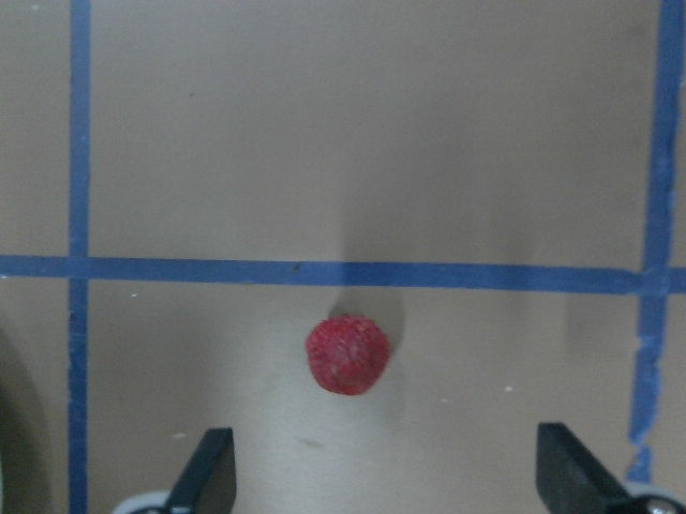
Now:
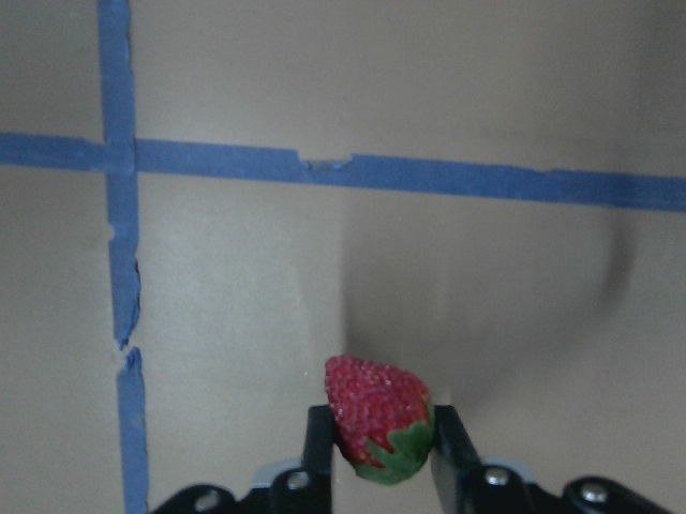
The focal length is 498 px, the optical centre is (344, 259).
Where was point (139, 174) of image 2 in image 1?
[670, 295]
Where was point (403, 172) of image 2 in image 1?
out of view
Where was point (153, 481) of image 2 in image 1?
out of view
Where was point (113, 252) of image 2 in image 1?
[638, 361]
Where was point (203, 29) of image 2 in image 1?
out of view
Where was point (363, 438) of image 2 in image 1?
out of view
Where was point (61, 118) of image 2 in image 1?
[607, 254]
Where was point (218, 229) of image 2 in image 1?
out of view
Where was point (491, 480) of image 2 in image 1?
on the gripper
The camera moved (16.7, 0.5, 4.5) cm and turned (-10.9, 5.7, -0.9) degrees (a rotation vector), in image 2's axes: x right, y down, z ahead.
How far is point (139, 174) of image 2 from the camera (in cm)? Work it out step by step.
Same point in image 1: (670, 295)
Lens distortion: small
Corrected for the turn = (670, 295) rotated by (10.9, -5.7, 0.9) degrees = (604, 205)
Shift in x = 604 - 139 = 465 px
Pixels from centre = 604 - 344 = 260 px
Depth = (focal length · move right - pixels from centre · move ahead) / shift = (498 · 16.7 - 260 · 4.5) / 465 = (8316.6 - 1170) / 465 = 7146.6 / 465 = 15.4 cm
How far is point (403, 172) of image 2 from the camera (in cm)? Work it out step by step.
Same point in image 1: out of view, so can't triangulate
Estimated depth ≈ 14.9 cm
